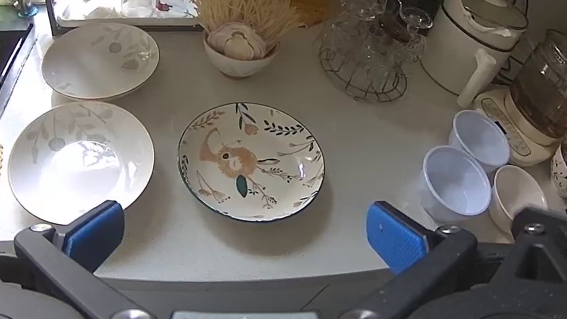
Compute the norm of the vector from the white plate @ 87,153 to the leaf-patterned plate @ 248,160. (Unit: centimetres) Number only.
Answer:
20.9
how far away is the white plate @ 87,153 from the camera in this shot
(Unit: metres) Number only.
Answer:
0.470
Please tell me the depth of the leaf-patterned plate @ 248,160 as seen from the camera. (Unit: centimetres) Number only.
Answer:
49.8
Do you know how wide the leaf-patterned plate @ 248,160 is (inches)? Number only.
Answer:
7.2
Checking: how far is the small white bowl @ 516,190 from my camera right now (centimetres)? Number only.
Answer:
50.7
